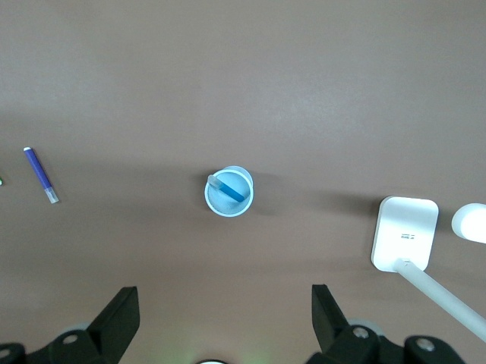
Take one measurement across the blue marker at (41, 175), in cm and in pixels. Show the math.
True size ≈ 13.1 cm
Edges: (26, 147), (55, 201)
Size in the image = √((55 − 26)² + (201 − 147)²) = 61 px
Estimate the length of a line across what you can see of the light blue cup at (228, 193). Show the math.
True size ≈ 9.6 cm
Edges: (228, 166), (228, 217)
Size in the image = 217 − 166 = 51 px
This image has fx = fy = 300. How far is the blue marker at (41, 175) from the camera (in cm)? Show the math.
Distance from the camera = focal length × true size ÷ size in the image = 300 × 13.1 ÷ 61 = 64.4 cm
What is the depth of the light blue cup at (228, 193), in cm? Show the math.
Distance from the camera = focal length × true size ÷ size in the image = 300 × 9.6 ÷ 51 = 56.5 cm
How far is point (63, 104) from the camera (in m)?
0.624
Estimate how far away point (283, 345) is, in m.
0.699
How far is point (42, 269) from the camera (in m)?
0.692
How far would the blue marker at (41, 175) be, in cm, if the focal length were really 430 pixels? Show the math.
Distance from the camera = focal length × true size ÷ size in the image = 430 × 13.1 ÷ 61 = 92.3 cm
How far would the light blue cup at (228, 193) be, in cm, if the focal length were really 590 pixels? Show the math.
Distance from the camera = focal length × true size ÷ size in the image = 590 × 9.6 ÷ 51 = 111.1 cm
